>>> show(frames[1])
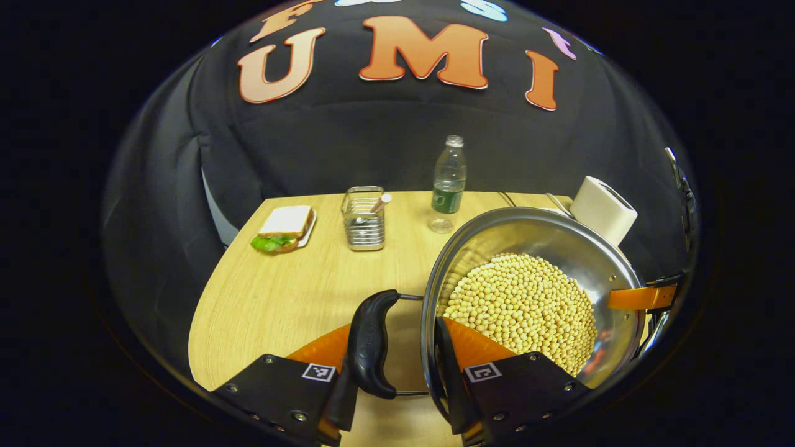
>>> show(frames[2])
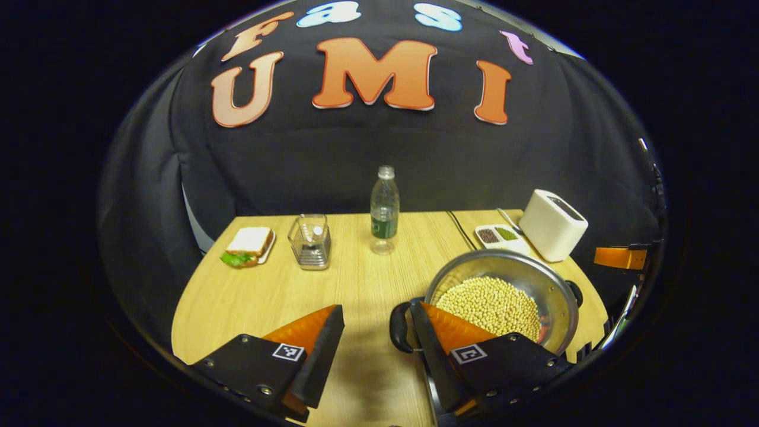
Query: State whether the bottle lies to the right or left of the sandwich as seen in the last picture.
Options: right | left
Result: right
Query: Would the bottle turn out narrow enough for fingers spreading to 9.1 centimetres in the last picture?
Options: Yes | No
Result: Yes
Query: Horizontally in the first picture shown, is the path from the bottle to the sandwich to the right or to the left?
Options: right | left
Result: left
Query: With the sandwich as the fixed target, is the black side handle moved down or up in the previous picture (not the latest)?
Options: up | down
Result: up
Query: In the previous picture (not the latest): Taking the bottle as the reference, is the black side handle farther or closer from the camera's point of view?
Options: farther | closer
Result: closer
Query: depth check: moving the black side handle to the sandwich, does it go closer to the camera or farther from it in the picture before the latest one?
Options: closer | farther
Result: farther
